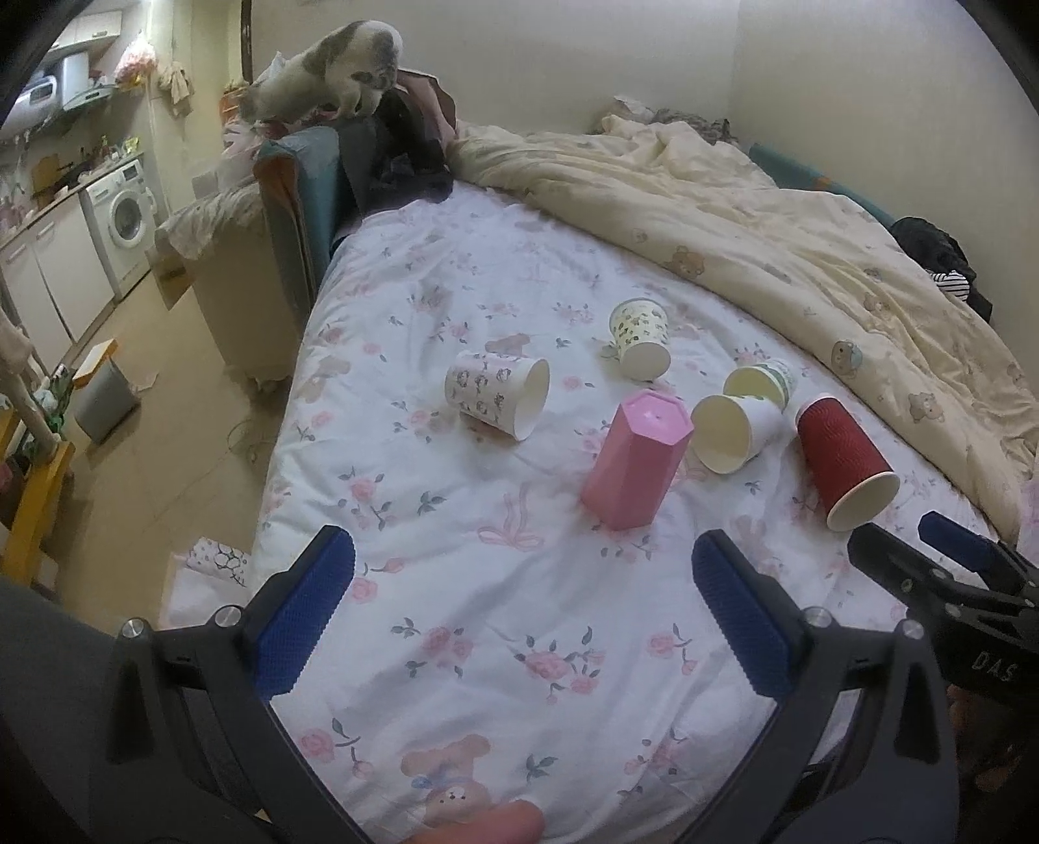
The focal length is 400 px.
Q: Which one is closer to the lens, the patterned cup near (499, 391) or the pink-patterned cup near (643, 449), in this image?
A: the pink-patterned cup
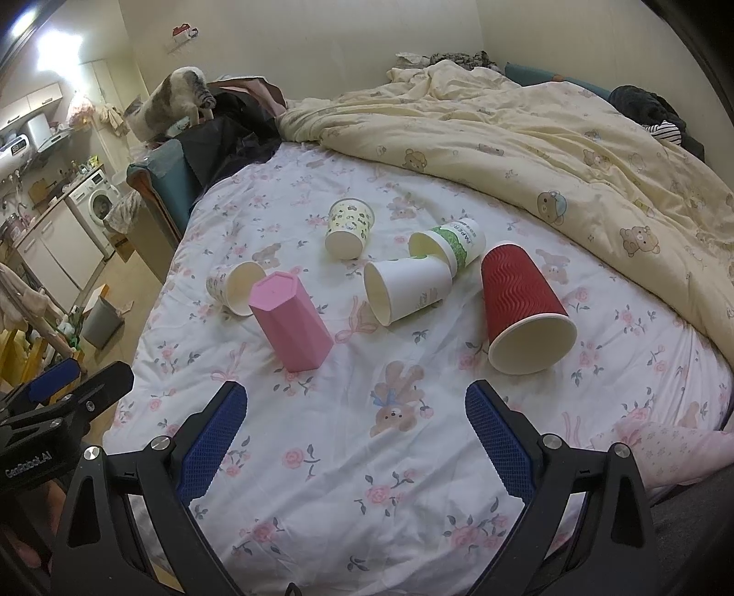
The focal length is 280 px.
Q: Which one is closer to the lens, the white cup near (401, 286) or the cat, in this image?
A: the white cup
